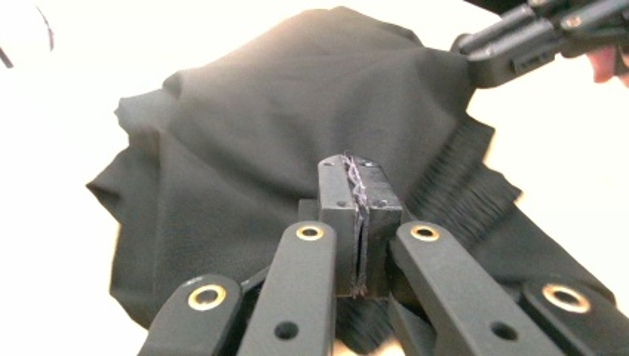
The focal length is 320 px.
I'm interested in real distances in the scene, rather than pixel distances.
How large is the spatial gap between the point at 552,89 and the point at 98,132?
0.43 m

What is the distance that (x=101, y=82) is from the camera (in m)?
0.27

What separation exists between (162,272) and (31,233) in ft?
0.29

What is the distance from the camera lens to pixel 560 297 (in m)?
0.06

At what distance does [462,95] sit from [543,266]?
0.377 feet

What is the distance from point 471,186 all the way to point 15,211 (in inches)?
11.12

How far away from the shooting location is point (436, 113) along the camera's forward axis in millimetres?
208

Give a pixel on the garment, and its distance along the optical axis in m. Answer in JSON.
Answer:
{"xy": [297, 134], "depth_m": 0.200}

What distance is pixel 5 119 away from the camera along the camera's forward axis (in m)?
0.24

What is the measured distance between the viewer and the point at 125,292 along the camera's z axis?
0.17 metres

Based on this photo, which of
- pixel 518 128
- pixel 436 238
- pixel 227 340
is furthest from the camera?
pixel 518 128

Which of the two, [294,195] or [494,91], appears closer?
[294,195]

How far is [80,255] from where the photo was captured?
18.1 cm

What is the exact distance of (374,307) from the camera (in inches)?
6.62

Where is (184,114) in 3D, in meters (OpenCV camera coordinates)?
(-0.081, -0.039, 0.200)

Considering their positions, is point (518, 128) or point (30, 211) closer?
point (30, 211)

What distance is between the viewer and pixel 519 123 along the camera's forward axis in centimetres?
29.9

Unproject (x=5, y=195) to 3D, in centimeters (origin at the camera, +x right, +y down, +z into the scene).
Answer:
(-19.3, 1.0, 20.0)
